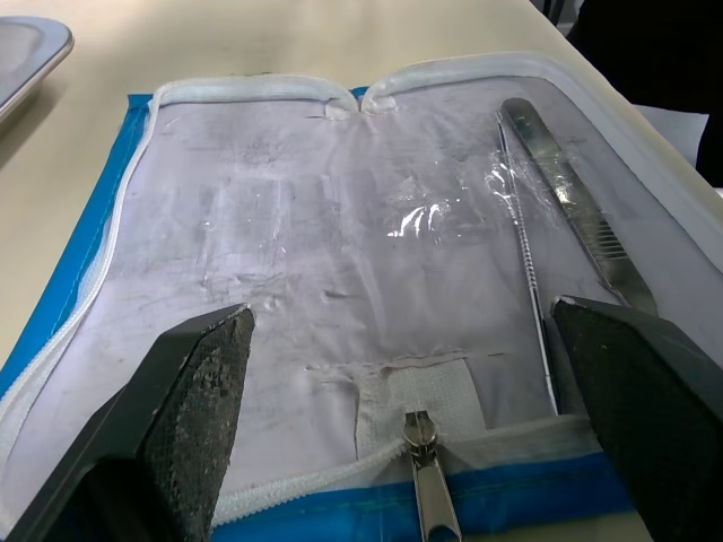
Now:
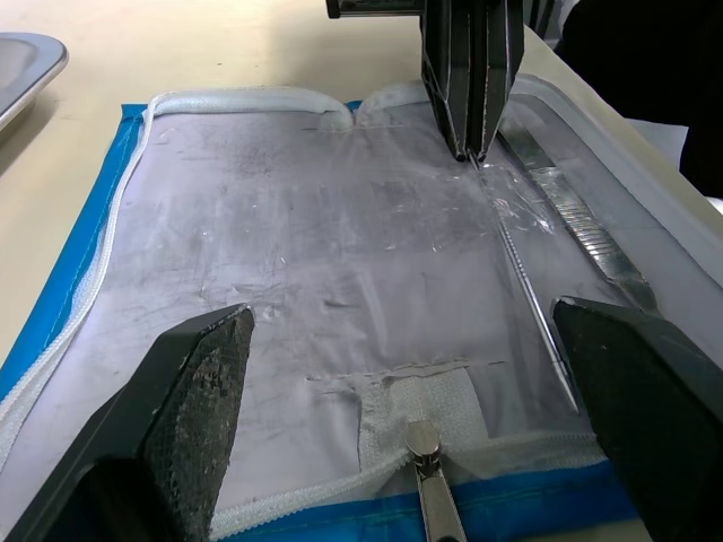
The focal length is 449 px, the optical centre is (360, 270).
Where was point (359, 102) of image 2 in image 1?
[365, 88]
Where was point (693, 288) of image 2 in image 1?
[698, 280]
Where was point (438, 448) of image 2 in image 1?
[435, 439]
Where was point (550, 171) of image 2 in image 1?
[556, 158]
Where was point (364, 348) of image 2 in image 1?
[363, 338]
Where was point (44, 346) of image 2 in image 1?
[51, 334]
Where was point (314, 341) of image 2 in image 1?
[314, 331]
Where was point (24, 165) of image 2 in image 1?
[32, 154]
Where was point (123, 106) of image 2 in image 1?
[129, 96]
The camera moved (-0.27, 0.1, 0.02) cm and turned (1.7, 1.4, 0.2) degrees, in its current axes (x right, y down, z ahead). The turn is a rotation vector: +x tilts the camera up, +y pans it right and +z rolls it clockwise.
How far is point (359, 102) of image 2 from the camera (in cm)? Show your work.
In image 1: (365, 88)
Lens distortion: small
Corrected for the turn = (365, 88) rotated by (-1.7, -1.4, -0.2) degrees = (353, 103)
Parallax in x = 353 - 359 = -6 px, too small to triangulate
Depth by eye: about 18.9 cm
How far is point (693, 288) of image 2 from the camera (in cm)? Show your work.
In image 1: (698, 280)
Lens distortion: small
Corrected for the turn = (698, 280) rotated by (-1.7, -1.4, -0.2) degrees = (682, 292)
Parallax in x = 682 - 693 = -11 px
Pixels from centre = 682 - 360 = 322 px
Depth = (focal length * move right - pixels from centre * move ahead) / parallax = (449 * (-0.27) - 322 * 0.02) / (-11) = (-121.23 - 6.44) / (-11) = -127.67 / (-11) = 11.6 cm
